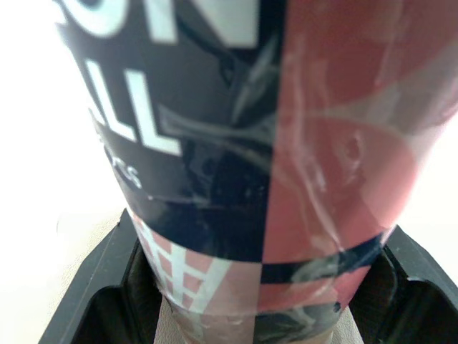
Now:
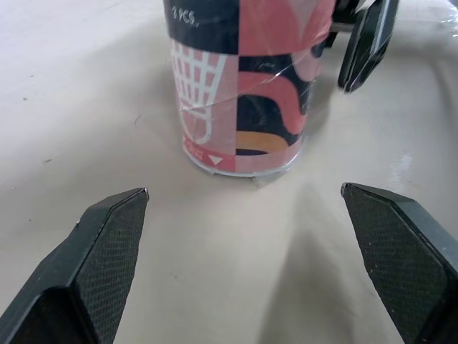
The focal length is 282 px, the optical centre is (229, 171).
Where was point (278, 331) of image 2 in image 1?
out of view
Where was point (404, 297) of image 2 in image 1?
on the gripper
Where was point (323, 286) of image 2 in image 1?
out of view
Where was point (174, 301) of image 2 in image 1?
out of view
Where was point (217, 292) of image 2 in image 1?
out of view
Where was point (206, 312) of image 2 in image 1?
out of view
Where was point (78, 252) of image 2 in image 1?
on the gripper
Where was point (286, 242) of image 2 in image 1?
out of view
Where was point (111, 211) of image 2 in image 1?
on the gripper
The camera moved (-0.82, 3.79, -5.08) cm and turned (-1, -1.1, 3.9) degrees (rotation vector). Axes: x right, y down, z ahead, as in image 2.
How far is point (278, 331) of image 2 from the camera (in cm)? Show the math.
Same point in image 1: out of view, so can't triangulate
Depth ≈ 8.8 cm
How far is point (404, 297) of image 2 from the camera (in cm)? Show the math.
Same point in image 1: it moves with the camera, so can't triangulate
Depth ≈ 6.7 cm
